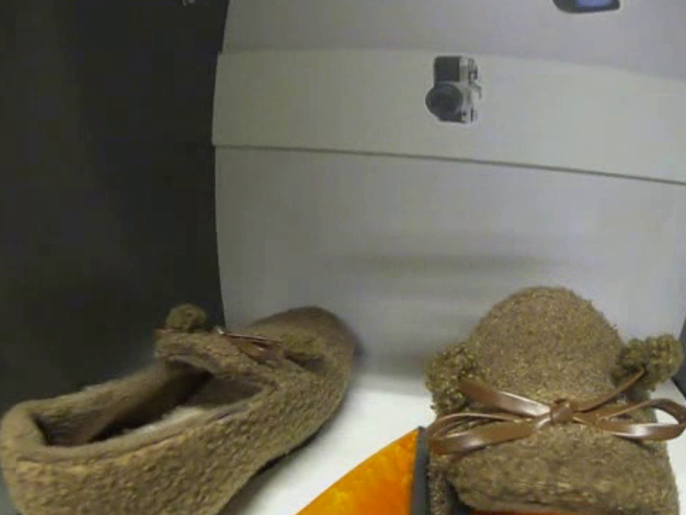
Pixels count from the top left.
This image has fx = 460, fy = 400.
As for the spot at pixel <274, 295> and the spot at pixel <129, 227>, the farther away is the spot at pixel <274, 295>.
The 3D distance between the spot at pixel <485, 214> and the spot at pixel <614, 205> comes to 8 cm.
From the lens, the spot at pixel <485, 214> is about 26 cm away.
The camera depth at the spot at pixel <574, 239> is 25 cm.
The depth of the spot at pixel <523, 13> is 23 cm.
The vector from the spot at pixel <574, 239> to the spot at pixel <523, 13> has a length of 16 cm.
